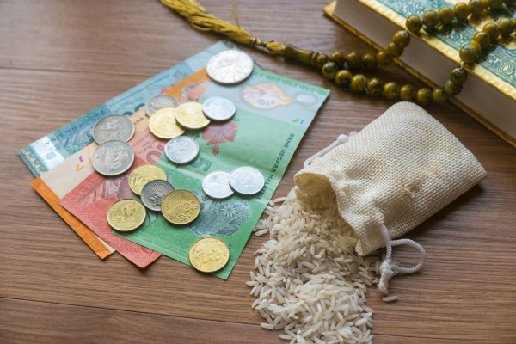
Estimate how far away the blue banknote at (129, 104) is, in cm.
41.4
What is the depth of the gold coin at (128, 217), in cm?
38.0
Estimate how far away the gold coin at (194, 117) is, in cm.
41.4
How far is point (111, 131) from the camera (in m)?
0.410
